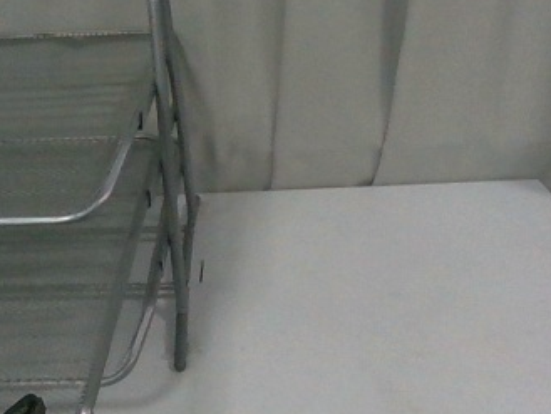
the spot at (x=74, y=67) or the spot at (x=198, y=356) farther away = spot at (x=74, y=67)
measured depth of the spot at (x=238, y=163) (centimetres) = 73.7
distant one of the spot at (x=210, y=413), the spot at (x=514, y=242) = spot at (x=514, y=242)
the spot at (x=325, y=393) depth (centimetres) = 47.9
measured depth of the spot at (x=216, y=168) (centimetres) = 73.8
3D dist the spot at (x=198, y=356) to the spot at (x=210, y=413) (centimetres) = 6.2
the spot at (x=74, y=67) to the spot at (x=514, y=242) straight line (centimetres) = 46.2
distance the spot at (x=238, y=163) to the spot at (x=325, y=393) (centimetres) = 32.5
